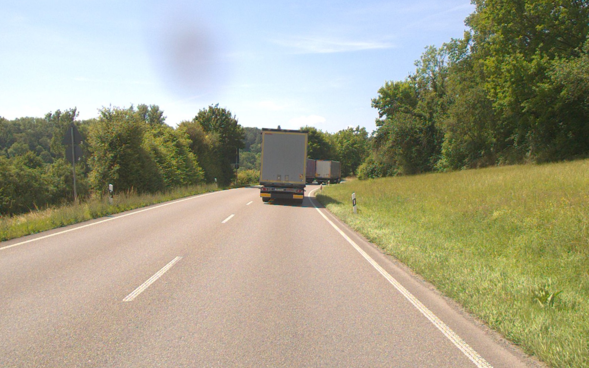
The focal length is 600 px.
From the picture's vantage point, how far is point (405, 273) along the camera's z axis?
9.92 meters

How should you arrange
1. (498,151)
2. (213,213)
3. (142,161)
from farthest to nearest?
1. (498,151)
2. (142,161)
3. (213,213)

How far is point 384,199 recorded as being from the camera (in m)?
31.4

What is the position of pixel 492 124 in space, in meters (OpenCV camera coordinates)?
(17.25, -4.98, 51.86)

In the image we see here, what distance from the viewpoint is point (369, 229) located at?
16708mm

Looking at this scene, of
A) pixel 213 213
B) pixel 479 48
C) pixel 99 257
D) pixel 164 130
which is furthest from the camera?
pixel 479 48

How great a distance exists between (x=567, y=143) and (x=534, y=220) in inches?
1302

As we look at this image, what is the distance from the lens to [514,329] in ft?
19.3

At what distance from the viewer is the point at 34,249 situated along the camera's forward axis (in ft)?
38.9

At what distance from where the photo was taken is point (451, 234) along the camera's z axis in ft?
49.5

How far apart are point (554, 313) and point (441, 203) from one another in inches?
712

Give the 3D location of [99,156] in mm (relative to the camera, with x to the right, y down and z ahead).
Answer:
(-10786, -1458, 33106)

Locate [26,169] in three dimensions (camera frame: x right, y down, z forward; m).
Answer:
(-31.56, -1.64, 70.38)

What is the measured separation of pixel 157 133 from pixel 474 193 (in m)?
29.9

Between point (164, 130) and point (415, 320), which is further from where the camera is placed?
point (164, 130)

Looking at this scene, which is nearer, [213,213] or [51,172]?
[213,213]

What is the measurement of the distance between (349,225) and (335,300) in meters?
12.4

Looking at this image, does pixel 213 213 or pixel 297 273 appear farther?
pixel 213 213

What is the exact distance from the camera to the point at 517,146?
48.3 m

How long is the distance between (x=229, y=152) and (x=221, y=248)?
5712 cm

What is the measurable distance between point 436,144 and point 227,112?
2441cm

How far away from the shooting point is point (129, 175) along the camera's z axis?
109 feet

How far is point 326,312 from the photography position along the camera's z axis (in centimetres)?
678
